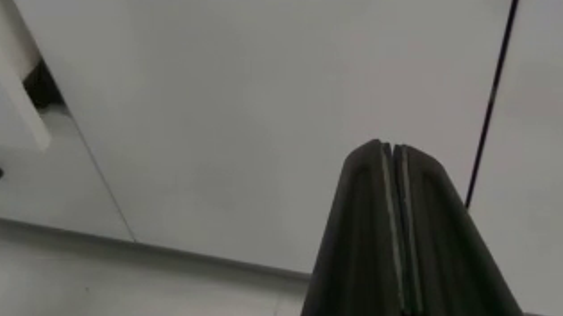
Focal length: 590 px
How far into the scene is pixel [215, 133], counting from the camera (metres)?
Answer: Roughly 0.562 m.
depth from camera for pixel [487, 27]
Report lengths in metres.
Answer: Roughly 0.407 m.
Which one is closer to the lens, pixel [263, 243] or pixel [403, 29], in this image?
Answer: Pixel [403, 29].
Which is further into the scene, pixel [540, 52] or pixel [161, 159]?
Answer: Pixel [161, 159].
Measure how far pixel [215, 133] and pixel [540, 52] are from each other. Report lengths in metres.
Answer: Roughly 0.296 m.
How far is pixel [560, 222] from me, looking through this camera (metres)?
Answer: Roughly 0.539 m.
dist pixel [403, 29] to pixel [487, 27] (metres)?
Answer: Roughly 0.060 m.
